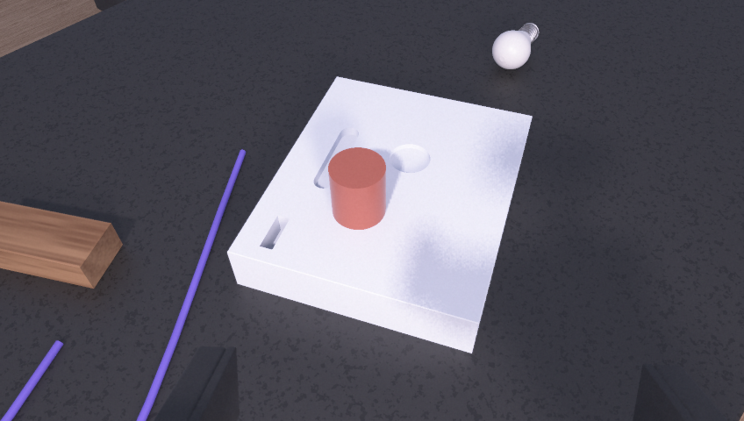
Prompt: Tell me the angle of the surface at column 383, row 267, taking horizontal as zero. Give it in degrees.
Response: 0

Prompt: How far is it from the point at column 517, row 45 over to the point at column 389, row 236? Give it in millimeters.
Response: 238

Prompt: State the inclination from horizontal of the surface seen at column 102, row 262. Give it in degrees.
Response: 90

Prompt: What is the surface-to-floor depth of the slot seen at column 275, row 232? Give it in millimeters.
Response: 15

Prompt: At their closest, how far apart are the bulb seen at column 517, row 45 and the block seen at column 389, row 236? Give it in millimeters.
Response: 88

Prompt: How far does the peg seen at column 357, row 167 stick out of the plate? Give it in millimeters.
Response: 38

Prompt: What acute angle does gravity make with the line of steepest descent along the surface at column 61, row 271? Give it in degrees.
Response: 0

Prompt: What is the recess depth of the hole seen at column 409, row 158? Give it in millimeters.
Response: 4

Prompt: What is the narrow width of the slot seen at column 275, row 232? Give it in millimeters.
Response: 9

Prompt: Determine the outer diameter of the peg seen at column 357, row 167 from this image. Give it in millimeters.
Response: 34

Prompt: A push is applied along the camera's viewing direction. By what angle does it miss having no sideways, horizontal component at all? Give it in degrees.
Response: 41

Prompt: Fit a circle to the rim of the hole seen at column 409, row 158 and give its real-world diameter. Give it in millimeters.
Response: 28

